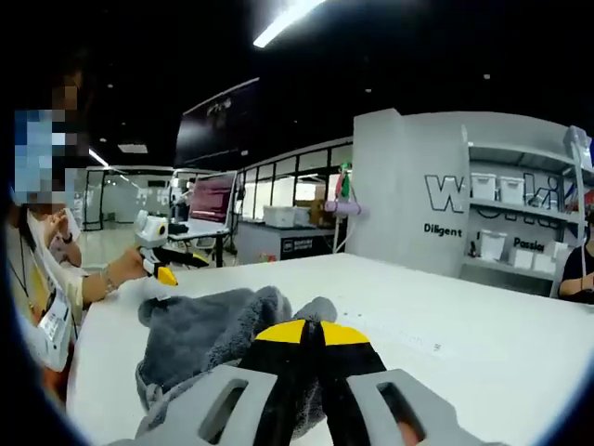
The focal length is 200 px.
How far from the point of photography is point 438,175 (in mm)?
2091

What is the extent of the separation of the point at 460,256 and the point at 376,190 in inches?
59.67

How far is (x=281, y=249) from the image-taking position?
2.398 m

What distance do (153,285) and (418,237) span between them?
2709mm

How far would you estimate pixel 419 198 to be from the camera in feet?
7.550

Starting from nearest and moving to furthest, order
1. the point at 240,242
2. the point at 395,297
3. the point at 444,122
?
the point at 395,297
the point at 444,122
the point at 240,242

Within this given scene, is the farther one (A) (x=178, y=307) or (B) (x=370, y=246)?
(B) (x=370, y=246)

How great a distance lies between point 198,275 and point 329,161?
13.191 feet

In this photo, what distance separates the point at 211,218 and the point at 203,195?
0.153 metres

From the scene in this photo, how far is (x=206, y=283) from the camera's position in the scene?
522 millimetres

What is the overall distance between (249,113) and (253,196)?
5.964m

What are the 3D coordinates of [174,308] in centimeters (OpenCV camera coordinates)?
(-29.3, 16.6, 33.2)

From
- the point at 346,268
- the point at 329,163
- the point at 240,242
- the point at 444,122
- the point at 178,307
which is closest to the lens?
the point at 178,307

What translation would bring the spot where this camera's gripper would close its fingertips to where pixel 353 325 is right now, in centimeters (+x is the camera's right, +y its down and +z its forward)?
(8.6, 14.7, 25.6)

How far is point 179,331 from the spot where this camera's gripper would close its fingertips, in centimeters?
30.6

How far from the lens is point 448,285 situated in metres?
0.628

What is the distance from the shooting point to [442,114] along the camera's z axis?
1.920m

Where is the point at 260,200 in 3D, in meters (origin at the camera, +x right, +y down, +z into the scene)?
(-1.534, -1.018, 6.117)

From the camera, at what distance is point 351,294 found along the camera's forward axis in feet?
1.847

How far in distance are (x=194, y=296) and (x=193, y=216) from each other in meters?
0.610

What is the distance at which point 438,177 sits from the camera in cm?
209.6

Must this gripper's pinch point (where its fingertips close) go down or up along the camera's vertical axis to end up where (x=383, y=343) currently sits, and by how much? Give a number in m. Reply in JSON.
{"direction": "down", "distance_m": 0.160}

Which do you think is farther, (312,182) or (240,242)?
(312,182)

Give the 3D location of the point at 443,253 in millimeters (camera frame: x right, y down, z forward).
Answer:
(1730, 271, 2082)

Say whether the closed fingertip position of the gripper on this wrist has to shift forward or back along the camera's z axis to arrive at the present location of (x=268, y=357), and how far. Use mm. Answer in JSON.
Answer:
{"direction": "back", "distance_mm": 56}

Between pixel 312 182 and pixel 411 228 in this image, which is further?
pixel 312 182

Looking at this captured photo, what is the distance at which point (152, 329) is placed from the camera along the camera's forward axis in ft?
0.755
